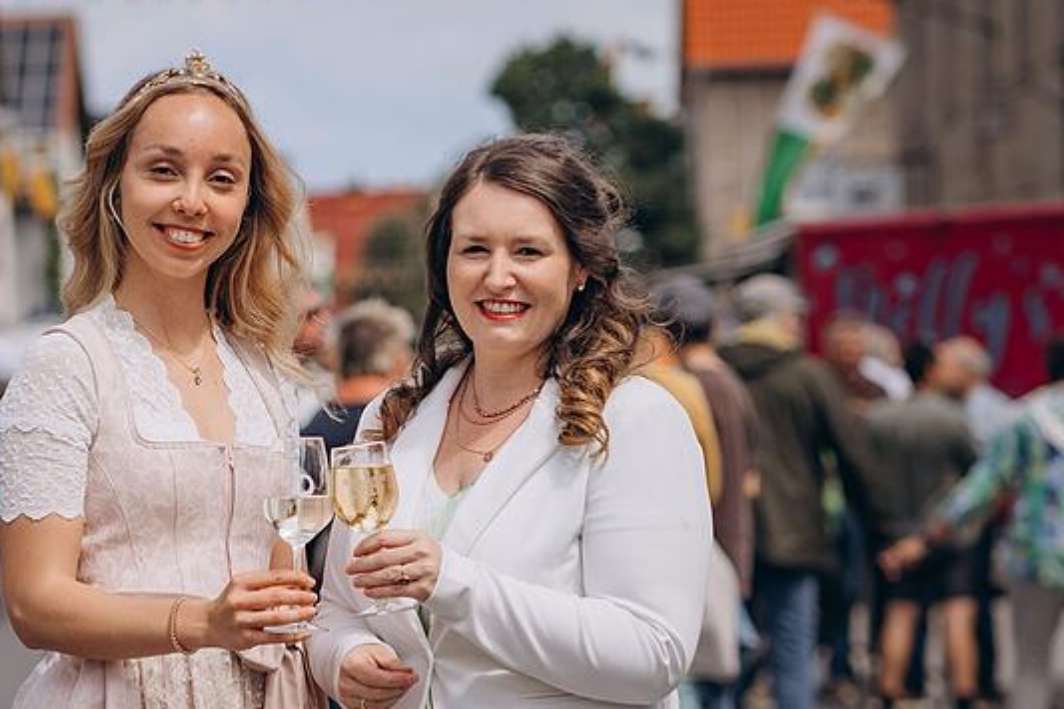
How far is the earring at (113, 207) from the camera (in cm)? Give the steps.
Opposite edges: (112, 183), (119, 229)
Physical span: about 7.9 cm
Span in pixels = sqrt((119 - 112)^2 + (229 - 183)^2) = 47 px
Focal length: about 2110 px
Distance = focal length * physical span / span in pixels = 2110 * 7.9 / 47 = 354.7 cm
